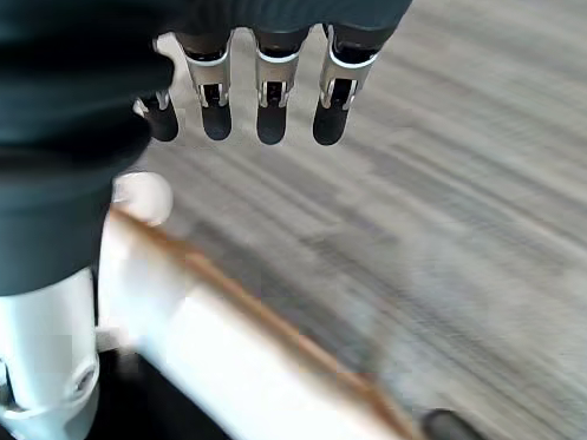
How far does the point at [72, 270] lie from the point of view of this shot?
=> around 70 mm
How far off is the point at [123, 103] from the point at [72, 270]?
=> around 35 mm
Please estimate how far the point at [232, 202] lies from the point at [330, 71].
=> around 608 mm
whats closer to the camera the point at [330, 71] or the point at [232, 202]
=> the point at [330, 71]
Depth estimate for the point at [123, 103], please.
=> around 61 mm
What depth would a depth sensor at the camera report for the point at [222, 63]?
=> around 150 mm
Could you check if the point at [350, 427] is closer to the camera than 300 mm?
=> yes
